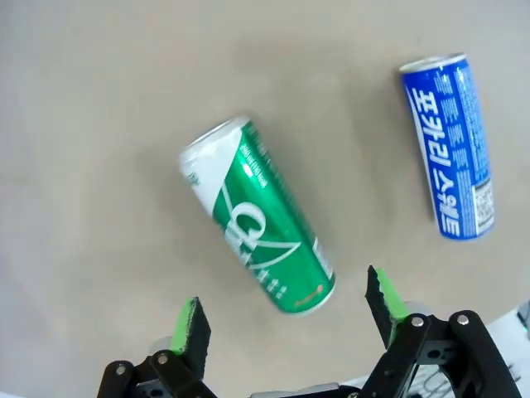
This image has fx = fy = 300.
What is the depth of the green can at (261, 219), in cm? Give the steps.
True size ≈ 4.9 cm
Opposite edges: (227, 241), (294, 200)
Apparent size = √((294 - 227)² + (241 - 200)²) = 79 px
Distance from the camera = focal length × true size / apparent size = 300 × 4.9 / 79 = 18.6 cm
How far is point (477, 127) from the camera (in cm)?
16.1
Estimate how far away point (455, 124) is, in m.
0.162
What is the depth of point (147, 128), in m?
0.202
